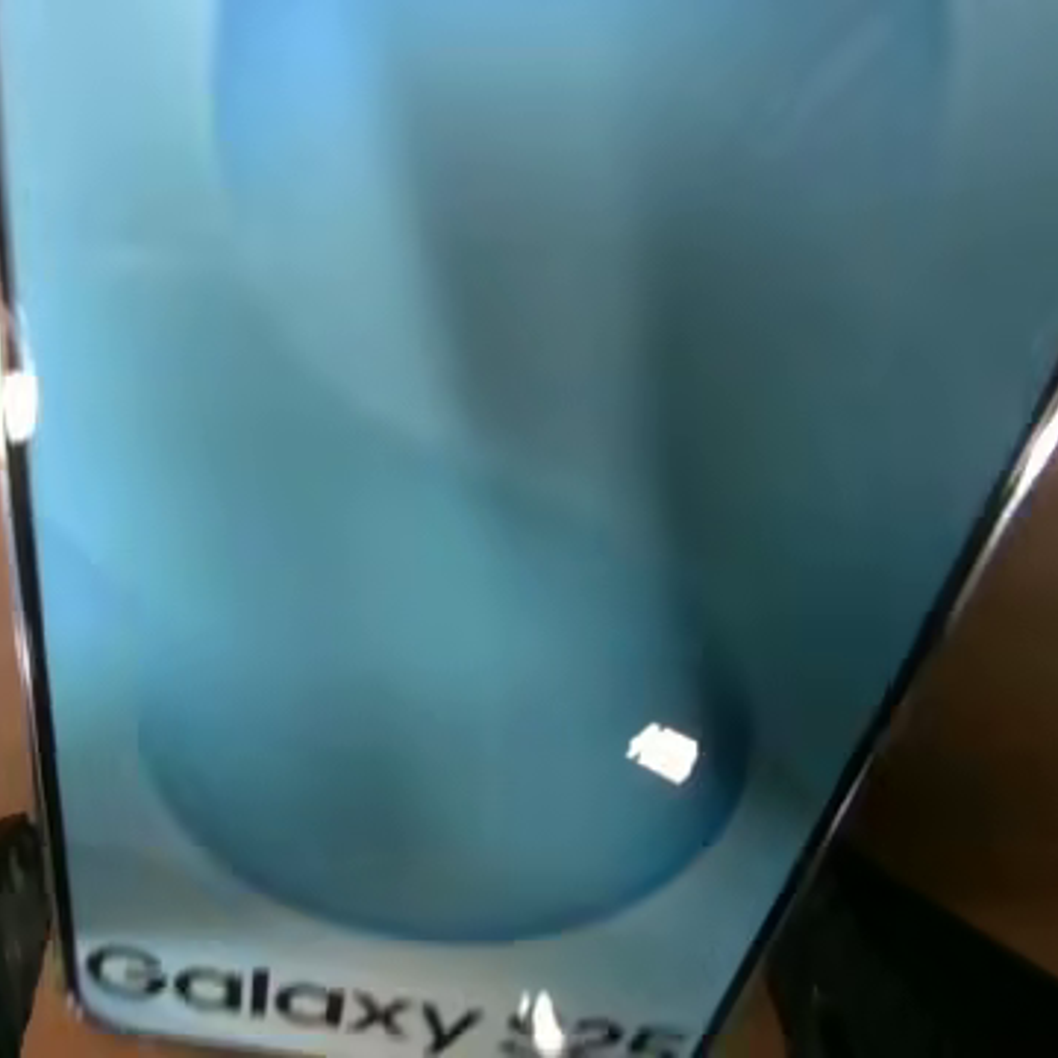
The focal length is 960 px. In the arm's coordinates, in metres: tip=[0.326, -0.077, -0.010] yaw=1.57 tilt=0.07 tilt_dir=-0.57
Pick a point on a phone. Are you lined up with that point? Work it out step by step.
Phone: pixel (548, 321)
Where the gripper would land: (412, 868)
Gap right in the picture ≈ 0.009 m
Gap up in the picture ≈ 0.059 m
Picture right, in the arm's axes = (cos(yaw), sin(yaw)) = (cos(1.57), sin(1.57)) = (0.001, 1.000)
Picture up, in the arm's axes = (-sin(yaw), cos(yaw)) = (-1.000, 0.001)
Move = gap right × picture right + gap up × picture up = 0.009 × (0.001, 1.000) + 0.059 × (-1.000, 0.001) = (-0.059, 0.009) m
New position = tip + move = (0.326, -0.077) + (-0.059, 0.009) = (0.267, -0.068) m
Distance to move = √((-0.059)² + 0.009²) = 0.060 m
Lined up (within 0.02 m)? 0.060 ≥ 0.02, so no
